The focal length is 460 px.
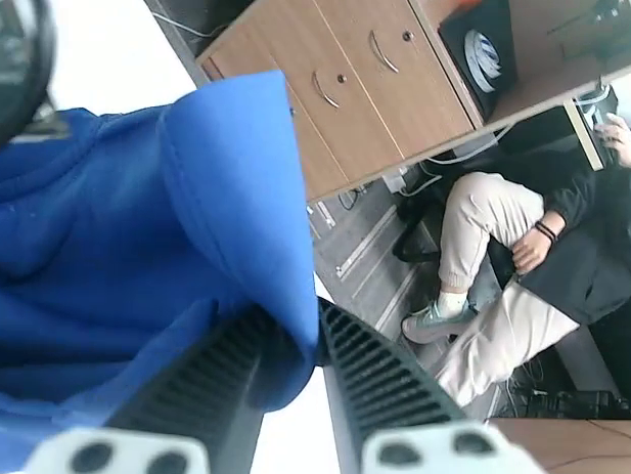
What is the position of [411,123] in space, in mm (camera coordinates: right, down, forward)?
(230, -272, 1098)

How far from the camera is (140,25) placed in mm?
354

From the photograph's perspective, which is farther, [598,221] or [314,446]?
[598,221]

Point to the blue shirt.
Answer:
[144,247]

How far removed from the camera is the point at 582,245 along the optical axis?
1.290 m

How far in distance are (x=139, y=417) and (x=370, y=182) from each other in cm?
163.5

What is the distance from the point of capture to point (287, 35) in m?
1.132

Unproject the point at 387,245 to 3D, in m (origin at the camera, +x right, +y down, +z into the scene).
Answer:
(0.257, 0.029, 1.642)

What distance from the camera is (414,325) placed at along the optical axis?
1527mm

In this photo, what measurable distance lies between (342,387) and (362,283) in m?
1.411

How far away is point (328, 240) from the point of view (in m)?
1.445

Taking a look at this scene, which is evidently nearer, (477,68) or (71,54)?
(71,54)

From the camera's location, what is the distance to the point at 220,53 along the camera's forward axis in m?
1.269

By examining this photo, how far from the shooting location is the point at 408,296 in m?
1.644

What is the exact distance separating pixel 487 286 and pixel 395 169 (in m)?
0.588

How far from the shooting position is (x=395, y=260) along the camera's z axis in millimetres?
1652

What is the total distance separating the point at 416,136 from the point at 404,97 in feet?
0.319

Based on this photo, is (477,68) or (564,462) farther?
(564,462)
